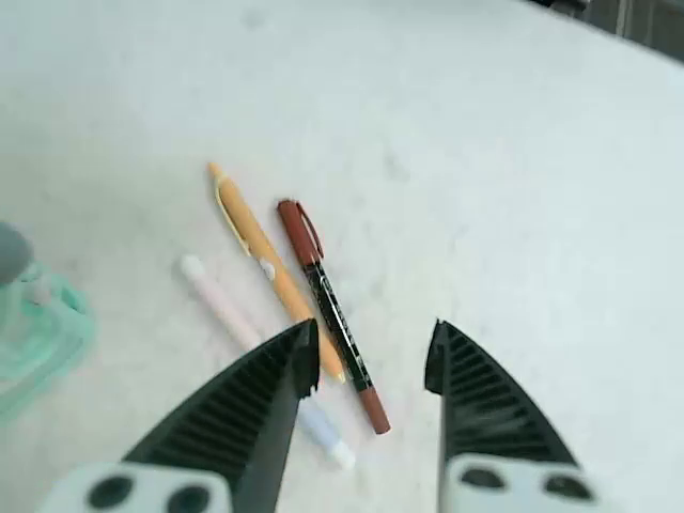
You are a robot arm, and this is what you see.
From where this photo was taken, how far away is pixel 618,344, in centimeters? Answer in JSON.
=> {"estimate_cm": 29.8}
From where this photo was taken, how far away is pixel 552,63, in centimeters? Answer in JSON.
=> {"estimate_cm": 34.7}
From where this photo was taken, how far away is pixel 579,389, in centimeters? Answer in JSON.
=> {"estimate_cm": 28.7}
From where this photo was taken, how far away is pixel 482,307, in centimeters? Answer in JSON.
=> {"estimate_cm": 29.0}
From where this photo was taken, how far away is pixel 503,65, in centimeters? Answer in JSON.
=> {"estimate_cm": 34.0}
From where this photo was taken, how far away is pixel 41,299, in centimeters? Answer in JSON.
=> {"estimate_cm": 25.1}
What's the depth to pixel 643,285, in centimeters? Answer in JSON.
=> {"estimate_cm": 31.2}
